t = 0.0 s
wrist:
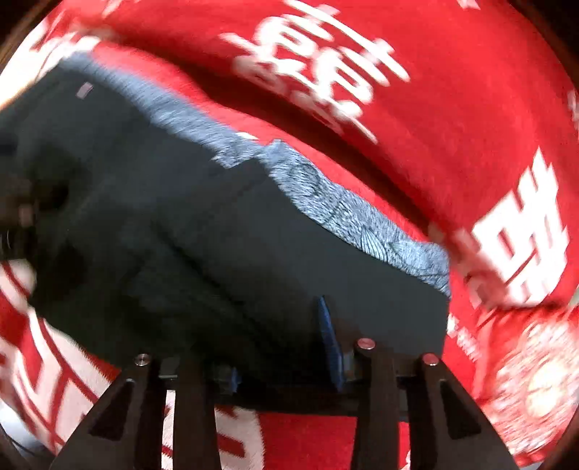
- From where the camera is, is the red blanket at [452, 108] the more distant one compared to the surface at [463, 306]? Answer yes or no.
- no
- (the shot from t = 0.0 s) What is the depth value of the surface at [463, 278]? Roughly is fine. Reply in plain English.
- That's 0.30 m.
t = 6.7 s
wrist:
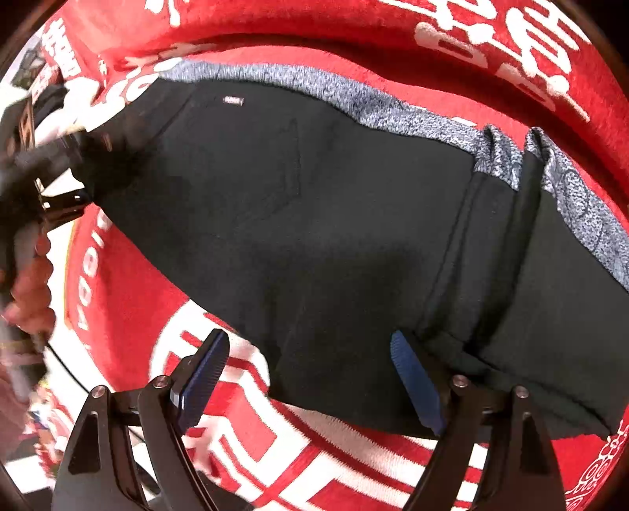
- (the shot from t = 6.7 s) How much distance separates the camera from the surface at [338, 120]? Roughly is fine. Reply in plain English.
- 0.14 m, roughly.
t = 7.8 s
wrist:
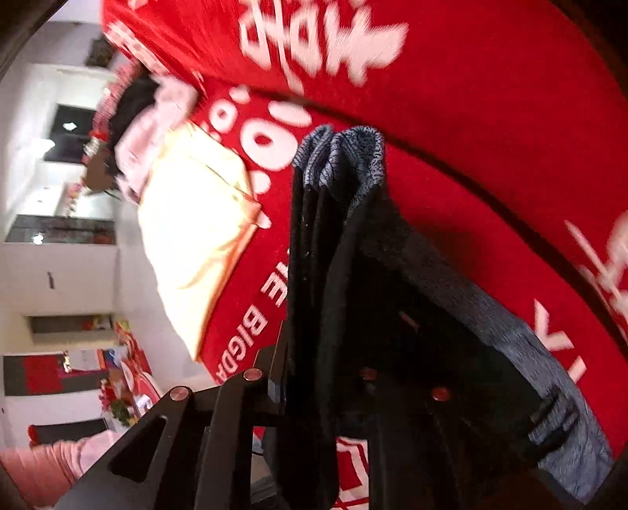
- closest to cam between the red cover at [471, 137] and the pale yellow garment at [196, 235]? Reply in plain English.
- Closer: the red cover
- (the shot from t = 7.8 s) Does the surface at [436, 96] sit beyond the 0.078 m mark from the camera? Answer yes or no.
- yes
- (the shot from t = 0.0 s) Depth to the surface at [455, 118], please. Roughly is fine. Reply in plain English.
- Close to 0.15 m.
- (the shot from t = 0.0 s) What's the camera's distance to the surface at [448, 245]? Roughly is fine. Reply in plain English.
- The camera is 0.27 m from the surface at [448, 245].
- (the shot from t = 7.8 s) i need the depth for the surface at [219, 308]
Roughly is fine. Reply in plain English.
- Maybe 0.35 m.
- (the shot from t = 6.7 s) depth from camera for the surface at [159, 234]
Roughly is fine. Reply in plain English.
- 0.14 m from the camera.
